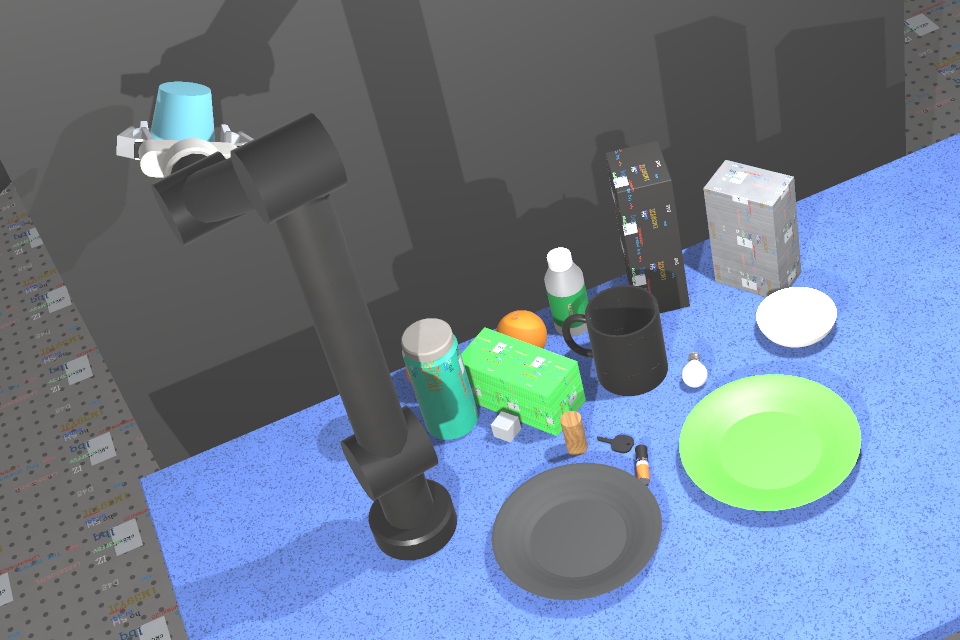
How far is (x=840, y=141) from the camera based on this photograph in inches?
100.99

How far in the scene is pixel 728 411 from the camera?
186.2 centimetres

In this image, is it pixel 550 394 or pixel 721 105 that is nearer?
pixel 550 394

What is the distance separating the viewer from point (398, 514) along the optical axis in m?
1.781

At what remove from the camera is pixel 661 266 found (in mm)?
1959

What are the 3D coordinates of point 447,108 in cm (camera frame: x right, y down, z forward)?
(-4.6, -29.8, 224.4)

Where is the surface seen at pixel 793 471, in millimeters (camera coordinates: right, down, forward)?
(352, 170, 1788)

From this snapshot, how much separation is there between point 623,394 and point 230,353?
705 mm

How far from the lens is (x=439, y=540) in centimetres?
179.9

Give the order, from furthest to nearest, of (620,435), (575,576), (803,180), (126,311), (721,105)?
(803,180), (721,105), (126,311), (620,435), (575,576)

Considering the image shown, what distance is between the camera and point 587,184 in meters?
2.425

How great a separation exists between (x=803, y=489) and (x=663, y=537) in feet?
0.535

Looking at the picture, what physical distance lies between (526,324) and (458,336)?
0.562 m

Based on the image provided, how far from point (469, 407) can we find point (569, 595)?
0.967ft

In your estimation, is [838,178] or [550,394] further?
[838,178]

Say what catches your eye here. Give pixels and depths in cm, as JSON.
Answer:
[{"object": "key", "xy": [619, 443], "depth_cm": 186.9}, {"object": "bowl", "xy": [796, 316], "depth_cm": 195.8}]

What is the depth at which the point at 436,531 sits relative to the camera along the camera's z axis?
179.0cm

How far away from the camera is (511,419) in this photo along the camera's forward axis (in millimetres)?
1901
